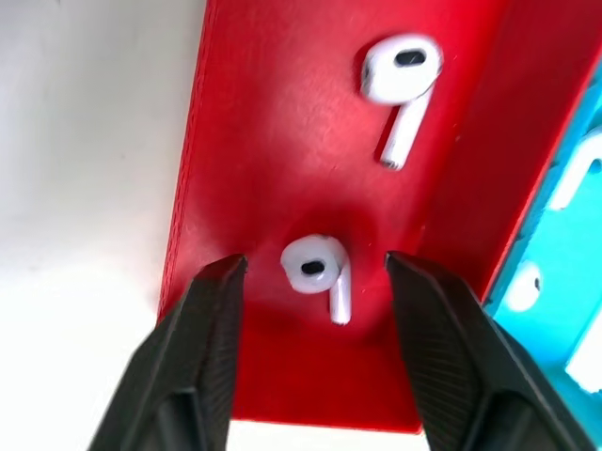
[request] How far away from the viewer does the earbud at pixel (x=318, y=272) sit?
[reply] I'd estimate 4.1 in.
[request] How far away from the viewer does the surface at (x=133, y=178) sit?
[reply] I'd estimate 3.9 in.
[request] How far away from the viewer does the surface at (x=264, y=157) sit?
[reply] I'd estimate 3.9 in.
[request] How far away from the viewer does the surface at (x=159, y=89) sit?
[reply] I'd estimate 3.6 in.
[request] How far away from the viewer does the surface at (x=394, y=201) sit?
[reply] I'd estimate 4.2 in.
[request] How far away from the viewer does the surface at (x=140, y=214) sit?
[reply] I'd estimate 4.1 in.
